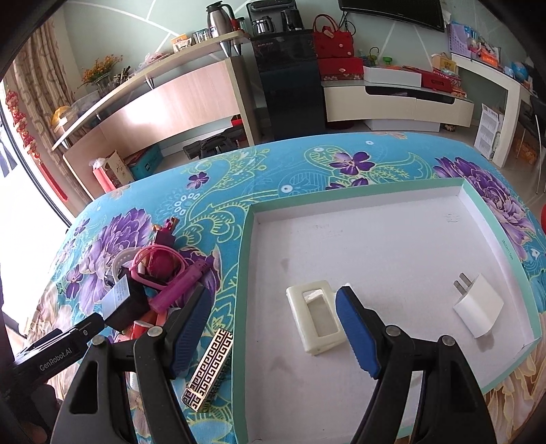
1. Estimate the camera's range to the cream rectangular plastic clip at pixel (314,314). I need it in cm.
14.0
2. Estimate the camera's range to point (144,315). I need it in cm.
17.5
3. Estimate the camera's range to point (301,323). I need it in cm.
13.4
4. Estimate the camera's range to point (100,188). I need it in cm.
110.9
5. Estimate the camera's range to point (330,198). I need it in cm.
21.9
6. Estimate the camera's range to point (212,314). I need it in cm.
18.8
